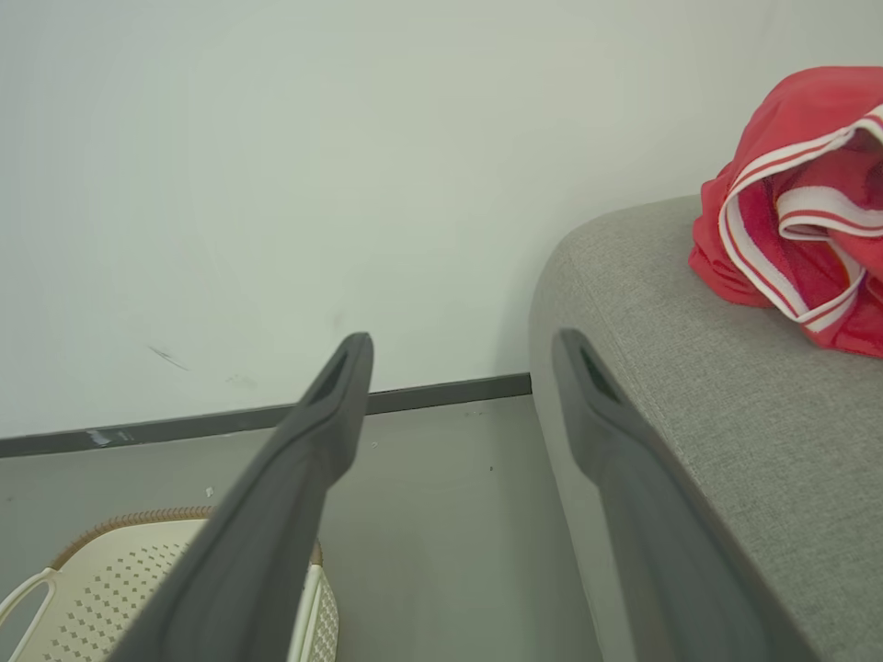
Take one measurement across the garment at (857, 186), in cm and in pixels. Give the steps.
Real size: about 14.9 cm
Endpoints: (857, 67), (857, 352)
Size in pixels = 352 - 67 = 285 px
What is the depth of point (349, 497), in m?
0.642
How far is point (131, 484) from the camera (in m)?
0.714
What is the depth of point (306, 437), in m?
0.081
